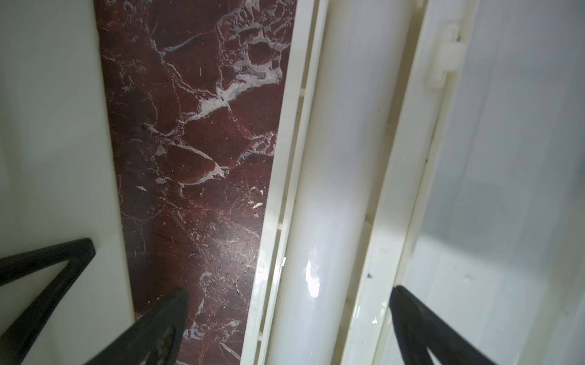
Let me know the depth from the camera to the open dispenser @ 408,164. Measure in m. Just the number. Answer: 0.124
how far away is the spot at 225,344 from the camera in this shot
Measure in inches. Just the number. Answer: 9.8
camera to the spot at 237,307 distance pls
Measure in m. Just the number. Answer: 0.241
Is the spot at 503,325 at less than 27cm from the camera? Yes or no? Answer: yes
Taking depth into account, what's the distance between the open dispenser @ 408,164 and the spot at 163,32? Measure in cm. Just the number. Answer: 26.4
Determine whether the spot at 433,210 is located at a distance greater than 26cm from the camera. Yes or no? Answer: no
